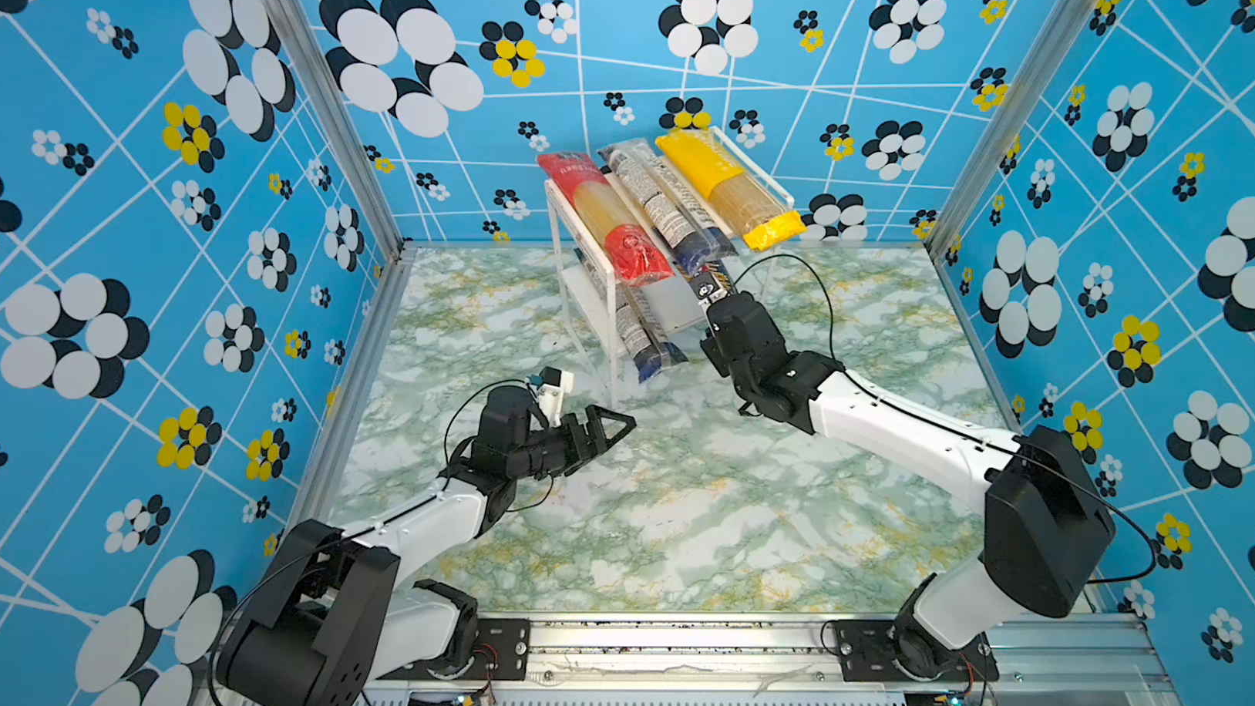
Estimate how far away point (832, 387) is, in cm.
58.7
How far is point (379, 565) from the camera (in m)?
0.444
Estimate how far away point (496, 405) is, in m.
0.691
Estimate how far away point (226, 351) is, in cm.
77.1
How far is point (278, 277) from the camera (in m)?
0.883
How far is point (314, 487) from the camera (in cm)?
94.6
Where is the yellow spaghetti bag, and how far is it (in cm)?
(742, 192), 78.0 cm
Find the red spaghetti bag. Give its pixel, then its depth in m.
(635, 257), 0.683 m
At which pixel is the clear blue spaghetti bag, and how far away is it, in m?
(637, 169), 0.813 m
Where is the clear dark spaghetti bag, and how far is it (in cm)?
(642, 329), 84.6 cm
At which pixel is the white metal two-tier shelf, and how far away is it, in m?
(583, 294), 0.893 m
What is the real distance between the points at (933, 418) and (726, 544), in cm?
43.2
